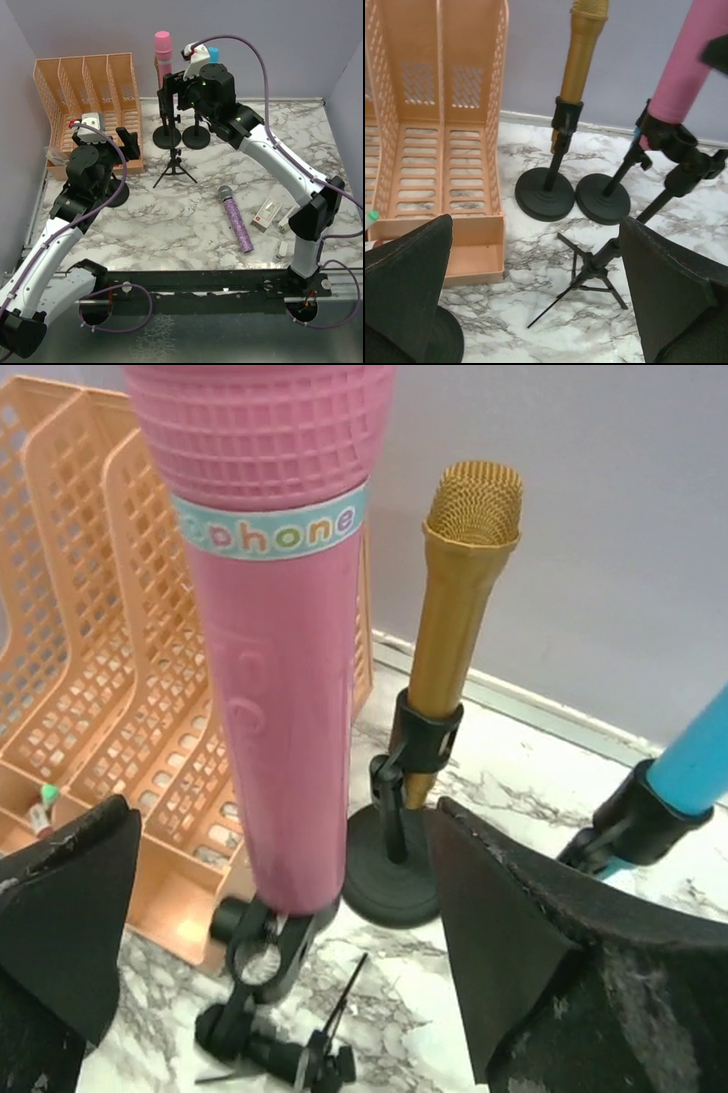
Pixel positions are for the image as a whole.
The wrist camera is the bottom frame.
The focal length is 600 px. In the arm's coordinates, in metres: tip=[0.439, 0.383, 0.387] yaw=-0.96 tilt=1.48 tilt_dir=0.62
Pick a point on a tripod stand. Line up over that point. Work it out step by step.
Tripod stand: at (276, 949)
Where the gripper would land: (285, 827)
Error right in the image ~ -0.012 m
Error up in the image ~ -0.015 m
Image right, in the arm's axes = (cos(yaw), sin(yaw)) = (cos(-0.96), sin(-0.96)) = (0.574, -0.819)
Image up, in the arm's axes = (-sin(yaw), cos(yaw)) = (0.819, 0.574)
Move = error right * image right + error up * image up = -0.012 * (0.574, -0.819) + (-0.015) * (0.819, 0.574) = (-0.019, 0.001) m
Goal = tip + move = (0.439, 0.383) + (-0.019, 0.001) = (0.420, 0.384) m
Distance to move = sqrt((-0.019)**2 + 0.001**2) = 0.019 m
Lined up before moving (within 0.02 m)? 0.019 < 0.02, so yes
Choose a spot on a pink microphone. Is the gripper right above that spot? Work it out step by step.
Pink microphone: at (267, 623)
Where the gripper would land: (285, 827)
Error right in the image ~ 0.005 m, after correcting for the viewing angle (in raw pixels, the point is left of the landing spot)
Error up in the image ~ 0.012 m
Image right, in the arm's axes = (cos(yaw), sin(yaw)) = (cos(-0.96), sin(-0.96)) = (0.574, -0.819)
Image up, in the arm's axes = (-sin(yaw), cos(yaw)) = (0.819, 0.574)
Move = error right * image right + error up * image up = 0.005 * (0.574, -0.819) + 0.012 * (0.819, 0.574) = (0.013, 0.003) m
Goal = tip + move = (0.439, 0.383) + (0.013, 0.003) = (0.452, 0.386) m
Distance to move = sqrt(0.013**2 + 0.003**2) = 0.013 m
Lined up (within 0.02 m)? 0.013 < 0.02, so yes
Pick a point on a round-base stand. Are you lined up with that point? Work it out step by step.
Round-base stand: at (390, 888)
Where the gripper would land: (285, 827)
Error right in the image ~ 0.038 m
Error up in the image ~ 0.104 m, after correcting for the viewing angle (in raw pixels, the point is below the landing spot)
Image right, in the arm's axes = (cos(yaw), sin(yaw)) = (cos(-0.96), sin(-0.96)) = (0.574, -0.819)
Image up, in the arm's axes = (-sin(yaw), cos(yaw)) = (0.819, 0.574)
Move = error right * image right + error up * image up = 0.038 * (0.574, -0.819) + 0.104 * (0.819, 0.574) = (0.107, 0.029) m
Goal = tip + move = (0.439, 0.383) + (0.107, 0.029) = (0.546, 0.412) m
Distance to move = sqrt(0.107**2 + 0.029**2) = 0.111 m
Lined up (within 0.02 m)? 0.111 >= 0.02, so no
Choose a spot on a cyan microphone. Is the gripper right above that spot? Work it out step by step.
Cyan microphone: at (724, 744)
Where the gripper would land: (285, 827)
Error right in the image ~ 0.188 m
Error up in the image ~ 0.081 m
Image right, in the arm's axes = (cos(yaw), sin(yaw)) = (cos(-0.96), sin(-0.96)) = (0.574, -0.819)
Image up, in the arm's axes = (-sin(yaw), cos(yaw)) = (0.819, 0.574)
Move = error right * image right + error up * image up = 0.188 * (0.574, -0.819) + 0.081 * (0.819, 0.574) = (0.174, -0.107) m
Goal = tip + move = (0.439, 0.383) + (0.174, -0.107) = (0.613, 0.276) m
Distance to move = sqrt(0.174**2 + (-0.107)**2) = 0.204 m
Lined up (within 0.02 m)? 0.204 >= 0.02, so no
